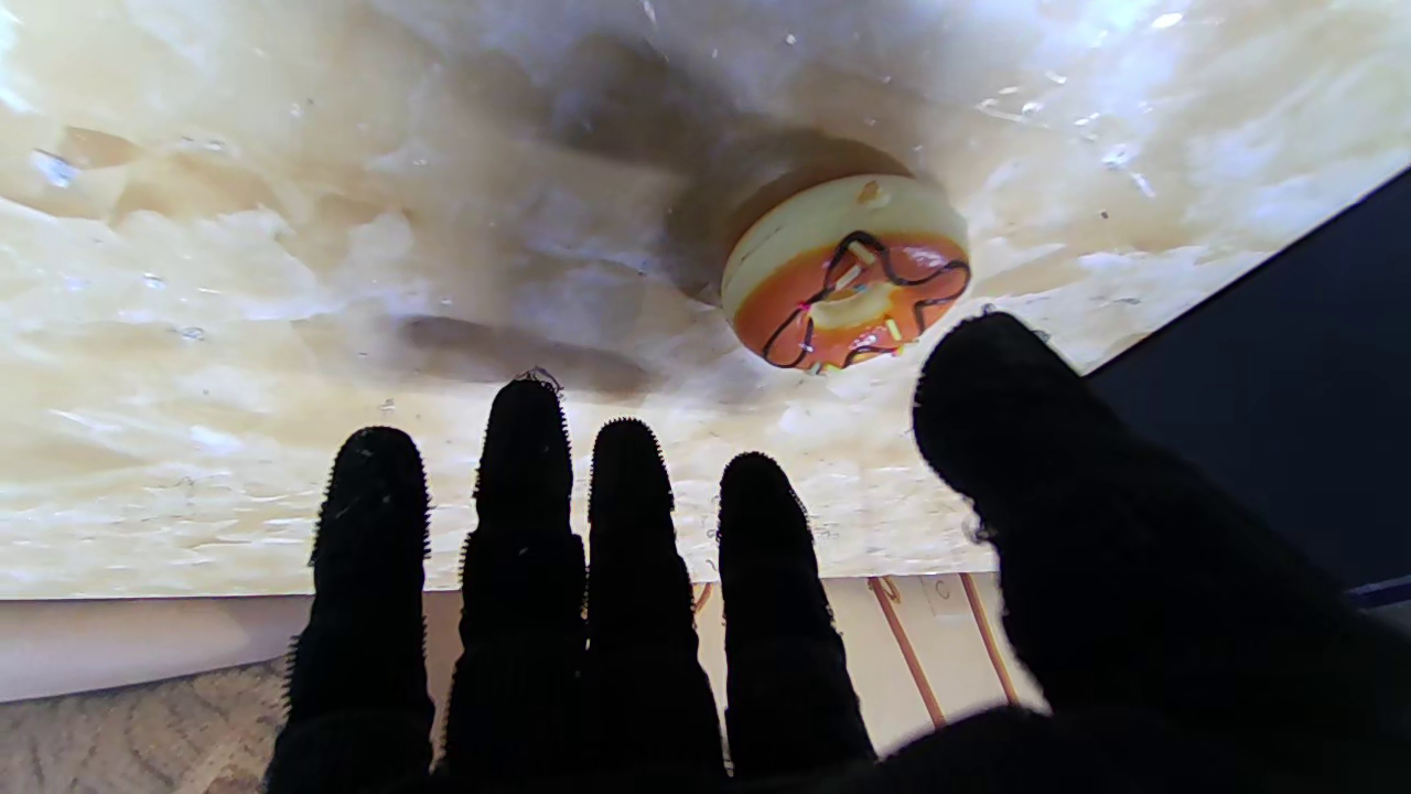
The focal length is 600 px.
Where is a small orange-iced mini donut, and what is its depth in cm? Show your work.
Location: (844, 279)
Edges: (725, 308), (963, 236)
Apparent size = √((963 − 725)² + (308 − 236)²) = 249 px
Physical size ≈ 4.5 cm
Distance = focal length × physical size ÷ apparent size = 600 × 4.5 ÷ 249 = 10.8 cm
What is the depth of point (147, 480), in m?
0.187
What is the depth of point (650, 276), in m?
0.131
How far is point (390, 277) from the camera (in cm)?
12.2
